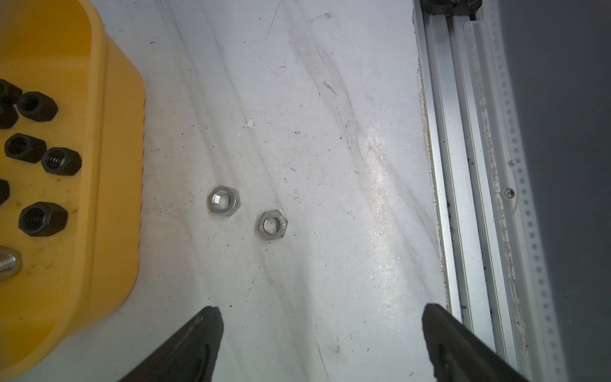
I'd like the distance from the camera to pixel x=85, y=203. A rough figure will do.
about 0.13 metres
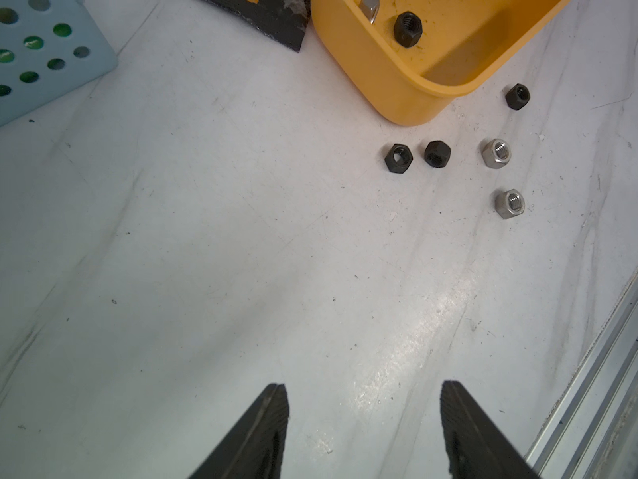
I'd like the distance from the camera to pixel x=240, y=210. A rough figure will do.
about 0.20 metres
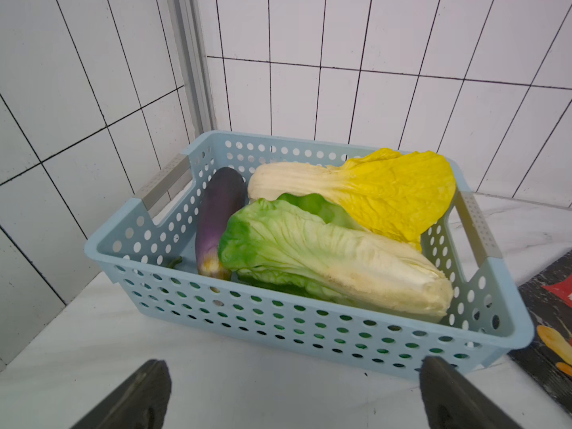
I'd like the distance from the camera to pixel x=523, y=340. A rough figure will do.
about 0.14 metres
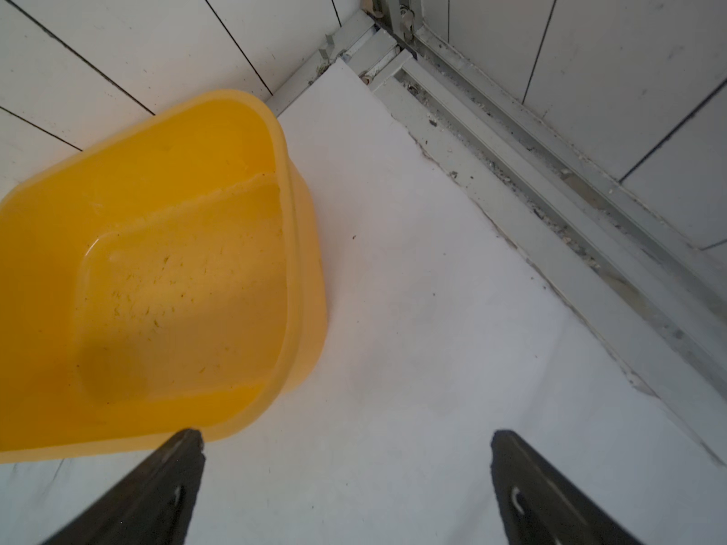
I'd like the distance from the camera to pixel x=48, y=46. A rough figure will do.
about 0.16 metres
